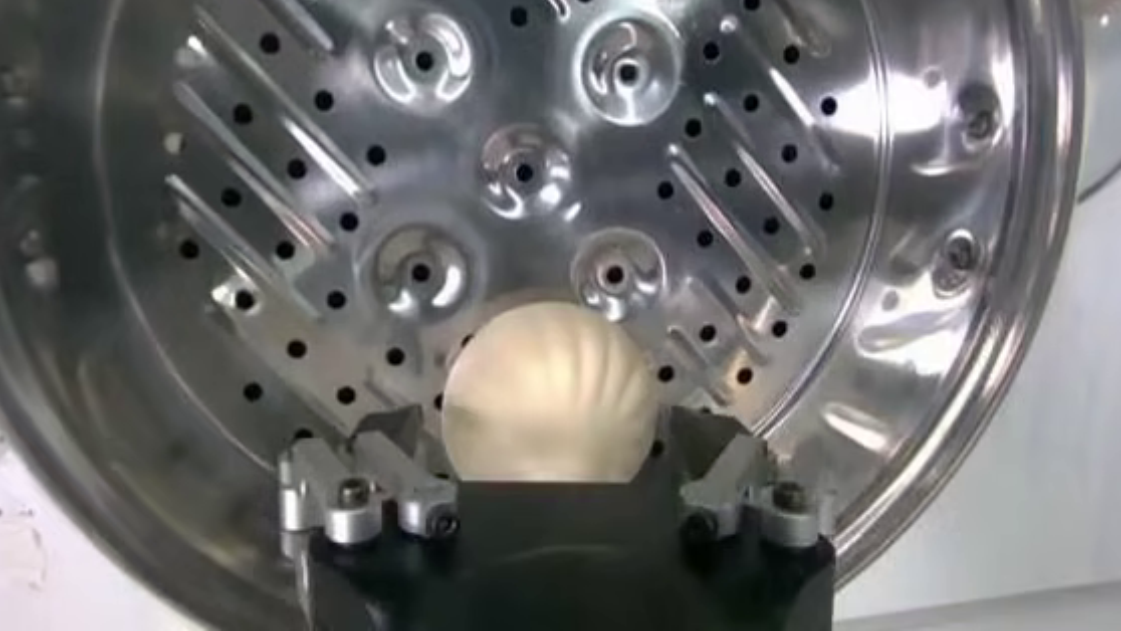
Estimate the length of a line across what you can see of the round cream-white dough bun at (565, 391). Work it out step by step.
True span ≈ 7.8 cm
Endpoints: (444, 391), (655, 391)
Span in pixels = 655 − 444 = 211 px
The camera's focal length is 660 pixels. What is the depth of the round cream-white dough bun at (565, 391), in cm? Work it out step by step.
Depth = focal length × true span ÷ span in pixels = 660 × 7.8 ÷ 211 = 24.4 cm
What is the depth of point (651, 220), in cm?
24.2
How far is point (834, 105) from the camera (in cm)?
24.9
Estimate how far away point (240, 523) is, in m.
0.210
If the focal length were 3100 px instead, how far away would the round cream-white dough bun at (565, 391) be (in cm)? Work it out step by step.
Depth = focal length × true span ÷ span in pixels = 3100 × 7.8 ÷ 211 = 114.6 cm
